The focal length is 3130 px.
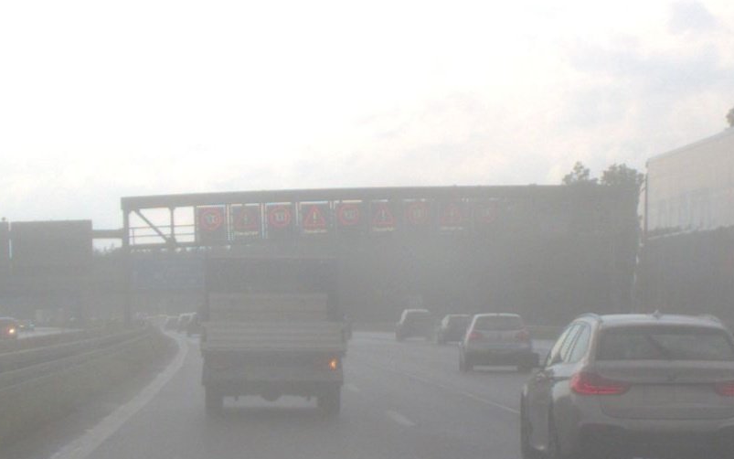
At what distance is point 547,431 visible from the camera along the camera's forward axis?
83.2 feet

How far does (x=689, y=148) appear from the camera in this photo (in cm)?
3630

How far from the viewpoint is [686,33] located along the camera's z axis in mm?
36336

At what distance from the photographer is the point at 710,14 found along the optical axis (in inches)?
1419

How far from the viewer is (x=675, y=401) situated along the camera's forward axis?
25359 mm

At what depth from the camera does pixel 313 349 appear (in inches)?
1803

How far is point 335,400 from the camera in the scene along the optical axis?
142 ft

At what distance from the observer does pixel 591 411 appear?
83.7ft

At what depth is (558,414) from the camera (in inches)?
1004
